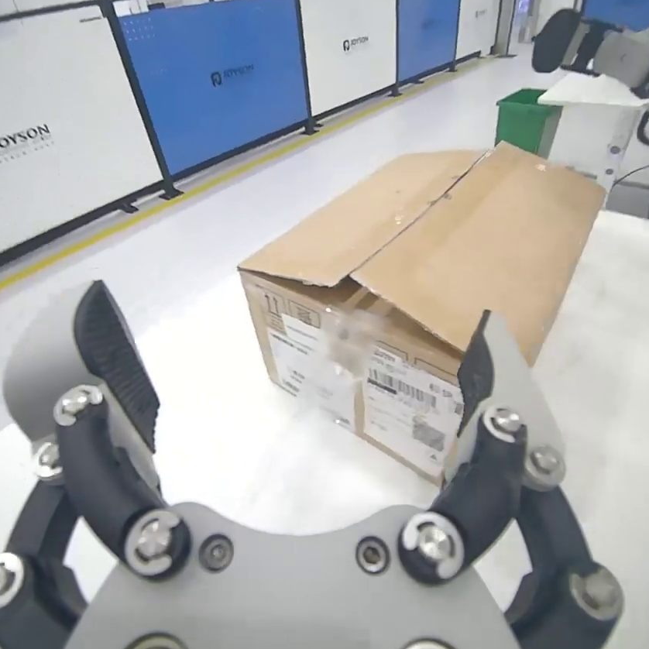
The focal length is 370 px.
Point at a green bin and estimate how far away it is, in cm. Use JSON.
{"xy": [520, 111], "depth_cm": 172.1}
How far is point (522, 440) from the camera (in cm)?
7.5
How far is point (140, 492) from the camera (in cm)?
7.1
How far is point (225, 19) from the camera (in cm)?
226.7
